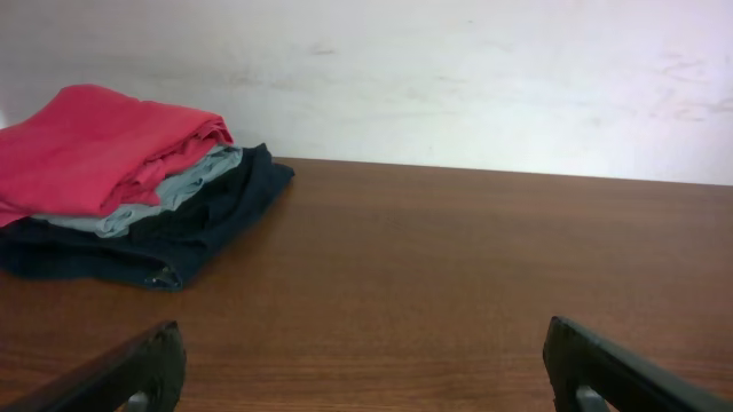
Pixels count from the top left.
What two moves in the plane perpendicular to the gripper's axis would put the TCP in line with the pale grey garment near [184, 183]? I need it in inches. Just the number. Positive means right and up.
(-7.9, -3.3)
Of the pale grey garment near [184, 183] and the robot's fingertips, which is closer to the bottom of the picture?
the robot's fingertips
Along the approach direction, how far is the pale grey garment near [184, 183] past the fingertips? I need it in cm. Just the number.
30.3
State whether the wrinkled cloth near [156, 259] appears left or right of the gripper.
left
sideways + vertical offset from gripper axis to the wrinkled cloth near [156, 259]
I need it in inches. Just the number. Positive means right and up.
(-7.5, -4.6)
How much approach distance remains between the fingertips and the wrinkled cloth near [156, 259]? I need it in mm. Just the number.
207
